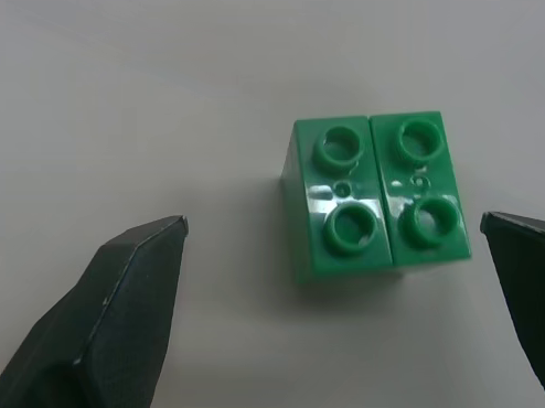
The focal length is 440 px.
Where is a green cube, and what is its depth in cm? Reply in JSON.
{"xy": [338, 236], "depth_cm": 9.0}
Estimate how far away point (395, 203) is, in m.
0.093
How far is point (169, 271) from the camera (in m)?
0.087
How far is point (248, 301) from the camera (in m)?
0.106
